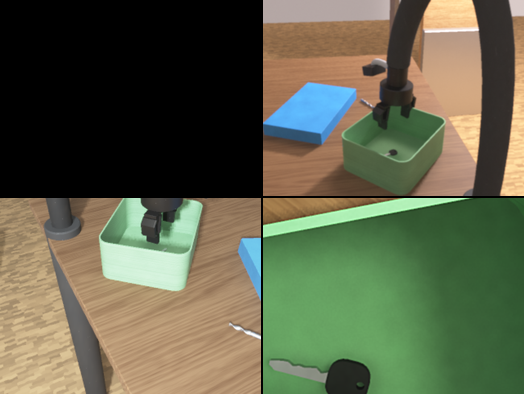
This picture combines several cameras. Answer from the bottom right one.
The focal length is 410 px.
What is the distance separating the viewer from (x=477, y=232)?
0.178m

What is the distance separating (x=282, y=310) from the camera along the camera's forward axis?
185 millimetres

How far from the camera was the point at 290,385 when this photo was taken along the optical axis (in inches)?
7.60

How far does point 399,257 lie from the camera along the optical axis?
180 mm

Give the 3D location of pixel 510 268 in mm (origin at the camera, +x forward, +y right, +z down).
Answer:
(182, 51, -12)

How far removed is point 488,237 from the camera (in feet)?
0.587

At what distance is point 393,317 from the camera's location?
18.6cm

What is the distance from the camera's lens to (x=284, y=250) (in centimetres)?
17.9

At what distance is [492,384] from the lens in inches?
7.64

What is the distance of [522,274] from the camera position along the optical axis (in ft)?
0.600
